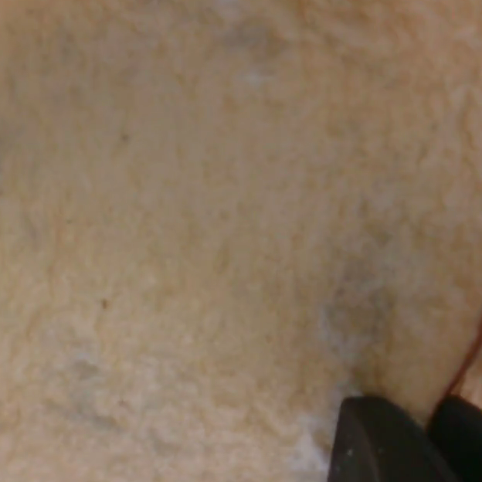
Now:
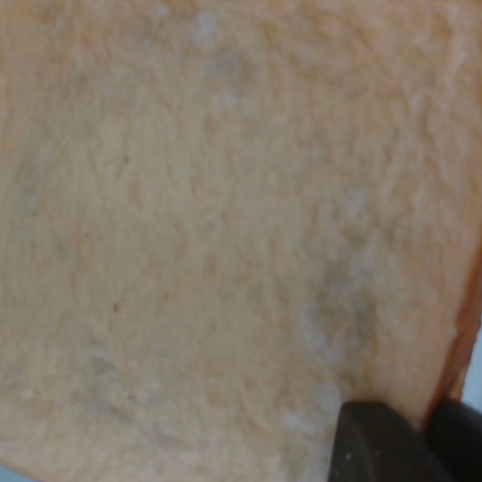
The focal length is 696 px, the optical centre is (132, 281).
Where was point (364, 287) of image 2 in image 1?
moved
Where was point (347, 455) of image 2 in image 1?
on the gripper
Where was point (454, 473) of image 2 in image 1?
on the gripper
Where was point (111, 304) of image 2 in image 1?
moved
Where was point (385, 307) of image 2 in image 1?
moved
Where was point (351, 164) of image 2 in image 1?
moved
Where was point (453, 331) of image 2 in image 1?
moved
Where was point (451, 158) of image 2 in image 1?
moved
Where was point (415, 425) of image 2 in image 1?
on the gripper
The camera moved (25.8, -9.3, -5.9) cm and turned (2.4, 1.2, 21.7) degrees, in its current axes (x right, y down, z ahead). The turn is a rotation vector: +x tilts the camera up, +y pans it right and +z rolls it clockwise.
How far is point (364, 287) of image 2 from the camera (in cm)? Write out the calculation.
Match in image 1: it moved, so can't triangulate
Depth ≈ 10.9 cm
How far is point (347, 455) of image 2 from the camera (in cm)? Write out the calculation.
Match in image 1: it moves with the camera, so can't triangulate
Depth ≈ 10.7 cm
